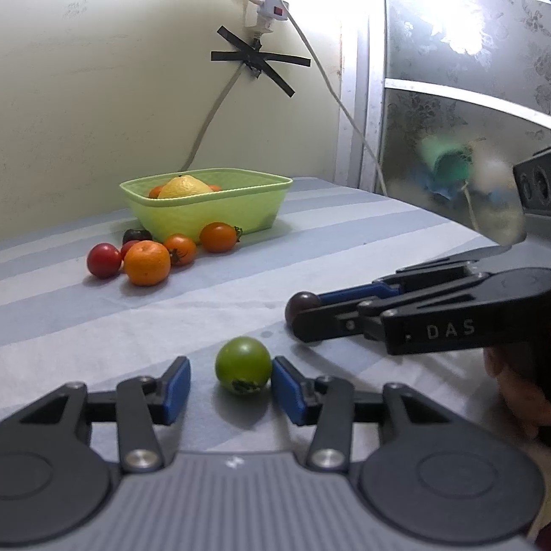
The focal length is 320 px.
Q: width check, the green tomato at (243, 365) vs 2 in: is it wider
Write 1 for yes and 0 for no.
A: 0
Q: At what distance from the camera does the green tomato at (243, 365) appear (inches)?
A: 5.7 in.
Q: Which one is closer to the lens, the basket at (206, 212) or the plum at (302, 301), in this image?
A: The plum.
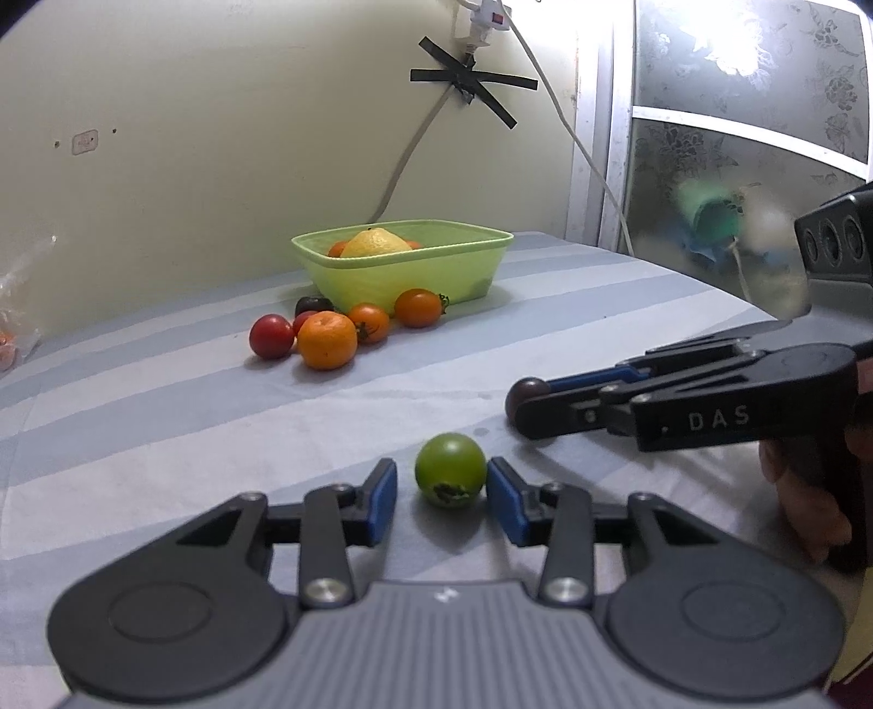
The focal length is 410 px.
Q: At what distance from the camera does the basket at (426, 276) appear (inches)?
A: 12.3 in.
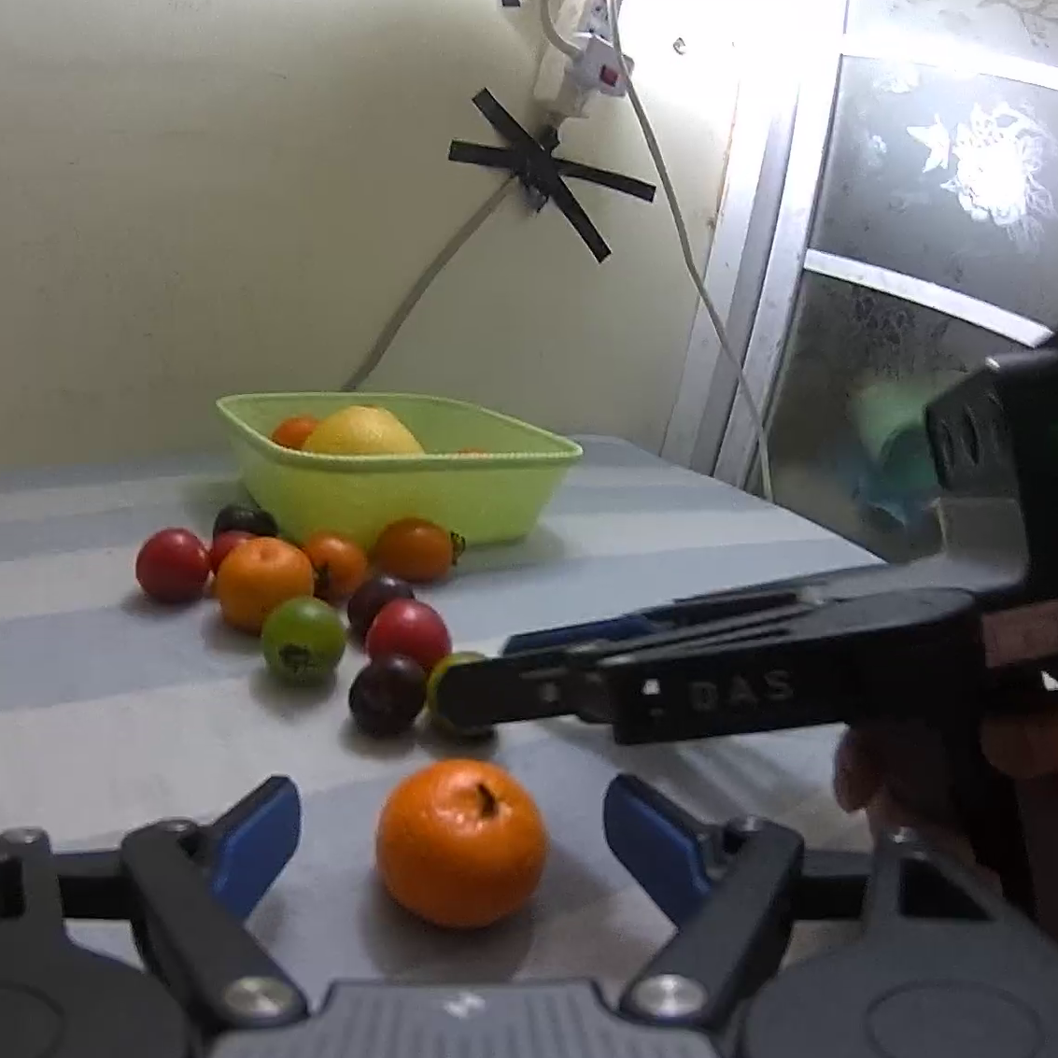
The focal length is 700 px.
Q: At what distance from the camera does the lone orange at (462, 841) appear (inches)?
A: 5.3 in.
